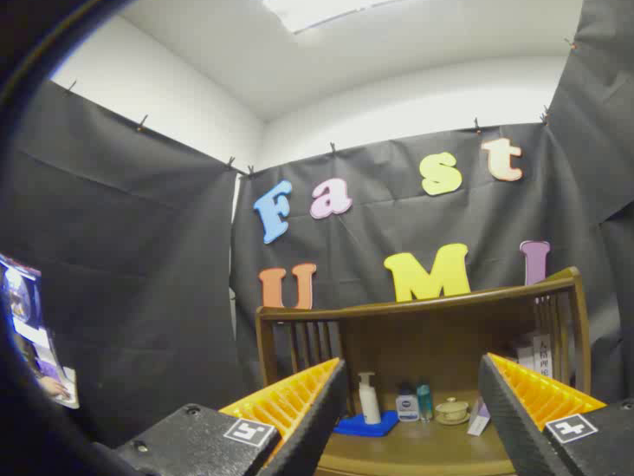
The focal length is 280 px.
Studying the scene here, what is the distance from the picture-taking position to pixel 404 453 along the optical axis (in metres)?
0.432

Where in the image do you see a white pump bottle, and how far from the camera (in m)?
(369, 398), 0.648 m

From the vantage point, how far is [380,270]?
1.118m

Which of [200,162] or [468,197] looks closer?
[468,197]

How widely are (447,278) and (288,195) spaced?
91.8 cm

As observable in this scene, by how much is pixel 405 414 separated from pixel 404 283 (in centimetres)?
59.4

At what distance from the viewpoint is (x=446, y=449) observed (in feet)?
1.306

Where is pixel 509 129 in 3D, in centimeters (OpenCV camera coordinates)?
(87.0, -63.1, 101.0)

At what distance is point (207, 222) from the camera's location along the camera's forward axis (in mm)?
1412

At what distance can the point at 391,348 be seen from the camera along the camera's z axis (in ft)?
2.466

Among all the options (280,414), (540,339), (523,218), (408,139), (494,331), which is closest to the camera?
(280,414)

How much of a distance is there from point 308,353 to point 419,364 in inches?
12.87

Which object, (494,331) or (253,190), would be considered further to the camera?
(253,190)

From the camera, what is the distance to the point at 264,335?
52.4 centimetres

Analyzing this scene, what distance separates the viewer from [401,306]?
0.387 meters

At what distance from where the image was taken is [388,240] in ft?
3.706

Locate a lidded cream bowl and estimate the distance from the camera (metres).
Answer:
(452, 410), 0.534 metres

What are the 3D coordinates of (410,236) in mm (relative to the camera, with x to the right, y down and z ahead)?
(377, -9, 1093)

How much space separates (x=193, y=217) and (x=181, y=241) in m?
0.164
